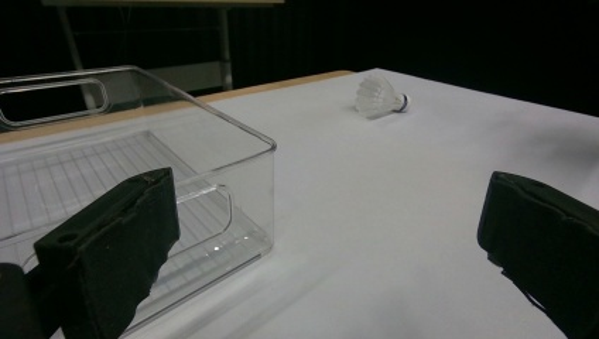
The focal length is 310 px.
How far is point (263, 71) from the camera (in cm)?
184.0
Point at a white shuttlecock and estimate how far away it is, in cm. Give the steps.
Location: (379, 102)
Edges: (356, 96), (407, 96)
Size in pixels = 407 − 356 = 51 px
True size ≈ 7.7 cm
Distance = focal length × true size / size in pixels = 310 × 7.7 / 51 = 46.8 cm
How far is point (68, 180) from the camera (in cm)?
27.2
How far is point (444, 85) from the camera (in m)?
0.606
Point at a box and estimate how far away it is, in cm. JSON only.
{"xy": [101, 125], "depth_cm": 35.0}
